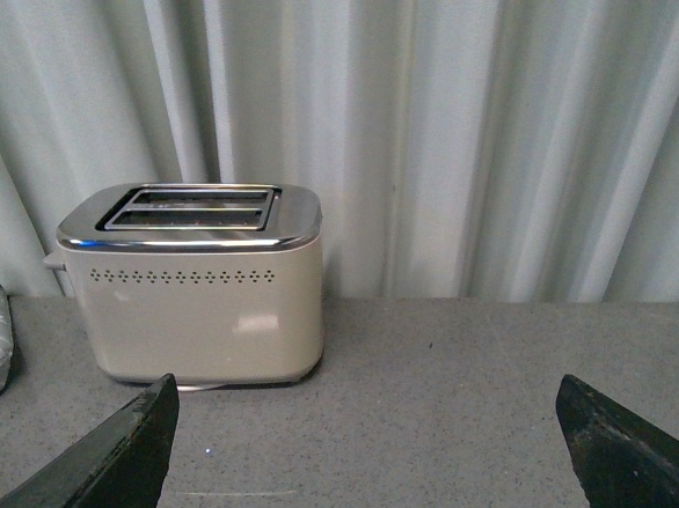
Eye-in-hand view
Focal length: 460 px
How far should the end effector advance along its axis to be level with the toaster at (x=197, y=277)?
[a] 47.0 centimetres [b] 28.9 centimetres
[b]
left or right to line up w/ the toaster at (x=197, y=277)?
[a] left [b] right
[a]
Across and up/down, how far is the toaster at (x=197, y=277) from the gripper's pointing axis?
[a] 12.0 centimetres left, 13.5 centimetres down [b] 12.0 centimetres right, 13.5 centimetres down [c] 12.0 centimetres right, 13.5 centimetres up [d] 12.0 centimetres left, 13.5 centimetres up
[a]
